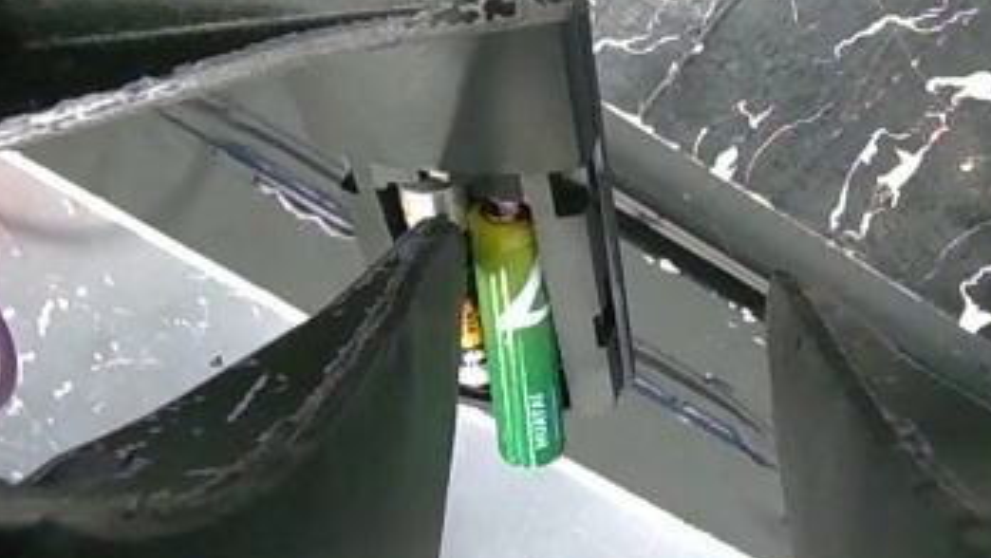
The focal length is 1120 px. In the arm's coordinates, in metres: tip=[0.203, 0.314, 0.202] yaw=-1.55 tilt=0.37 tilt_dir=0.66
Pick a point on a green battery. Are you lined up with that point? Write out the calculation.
Green battery: pixel (505, 243)
Where the gripper would land: (623, 272)
Offset right in the picture ~ -0.015 m
Offset up in the picture ~ 0.007 m
Picture right, in the arm's axes = (cos(yaw), sin(yaw)) = (cos(-1.55), sin(-1.55)) = (0.021, -1.000)
Picture up, in the arm's axes = (-sin(yaw), cos(yaw)) = (1.000, 0.021)
Move = offset right * picture right + offset up * picture up = -0.015 * (0.021, -1.000) + 0.007 * (1.000, 0.021) = (0.007, 0.015) m
Goal = tip + move = (0.203, 0.314) + (0.007, 0.015) = (0.210, 0.329) m
Length of the move = sqrt(0.007**2 + 0.015**2) = 0.017 m
Lined up (within 0.02 m)? 0.017 < 0.02, so yes
